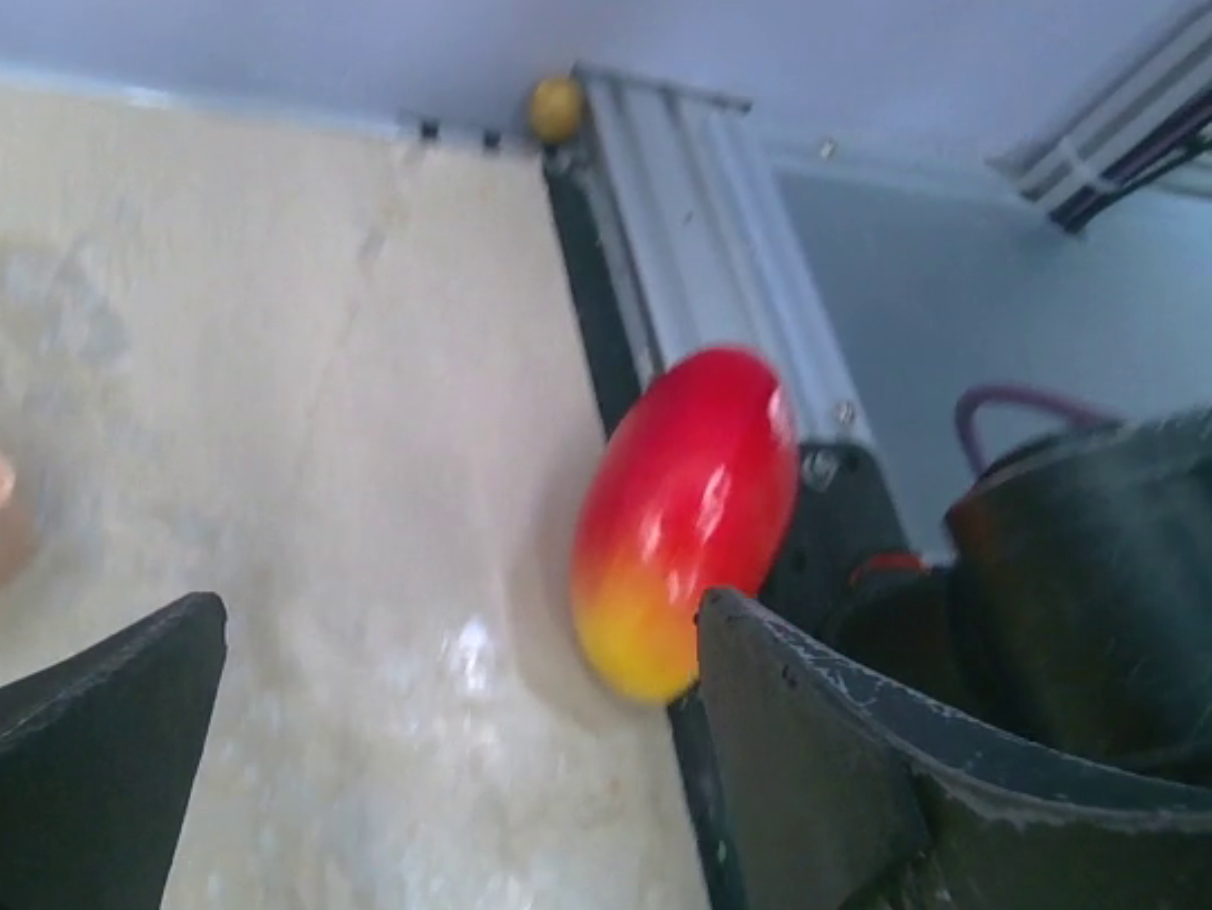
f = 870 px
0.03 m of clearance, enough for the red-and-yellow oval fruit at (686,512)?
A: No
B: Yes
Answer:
A: No
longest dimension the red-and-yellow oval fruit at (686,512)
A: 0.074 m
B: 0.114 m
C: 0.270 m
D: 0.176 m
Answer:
B: 0.114 m
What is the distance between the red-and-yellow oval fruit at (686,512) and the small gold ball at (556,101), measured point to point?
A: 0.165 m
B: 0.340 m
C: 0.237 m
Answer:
C: 0.237 m
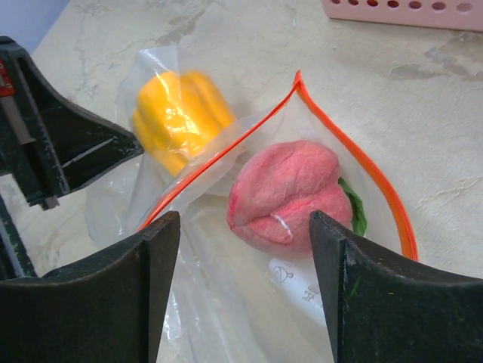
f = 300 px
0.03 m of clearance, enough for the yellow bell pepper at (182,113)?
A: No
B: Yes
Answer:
A: No
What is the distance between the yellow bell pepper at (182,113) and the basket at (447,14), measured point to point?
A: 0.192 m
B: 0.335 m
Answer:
A: 0.192 m
